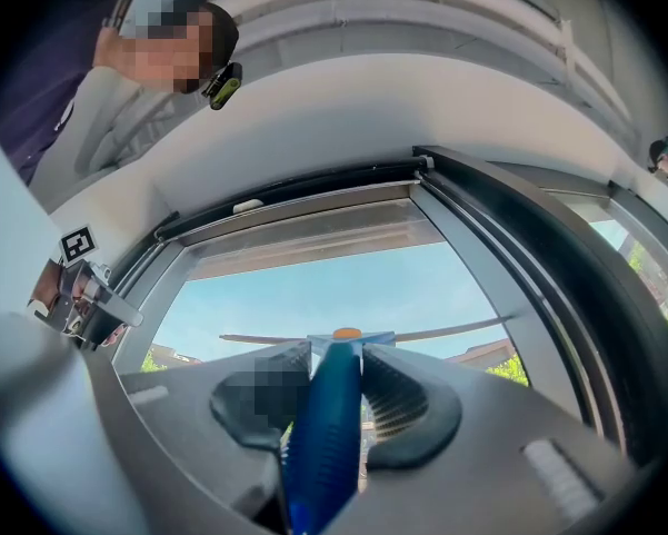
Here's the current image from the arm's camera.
How far from the camera would you say the spot at (273, 112) is? No need to be exact.
Answer: 13 inches from the camera.
For this image, determine the depth of the spot at (215, 169). No need to be exact.
Answer: 16 inches from the camera.
What's the difference between how far the spot at (253, 131) is and how far the spot at (437, 218) is from the camera? No need to be exact.
Answer: Estimated 3 inches.
Give me the range from the camera to the spot at (212, 218). No need to be exact.
Answer: Roughly 14 inches from the viewpoint.
Give me the range from the camera to the spot at (289, 403). No need to be exact.
Answer: Maybe 3 inches.
How far does the spot at (246, 189) lie from the point of view of this shot? No need to be exact.
Answer: 18 inches from the camera.
Work out how far the spot at (253, 131) is from the spot at (289, 403). No need to be exact.
Answer: approx 21 inches
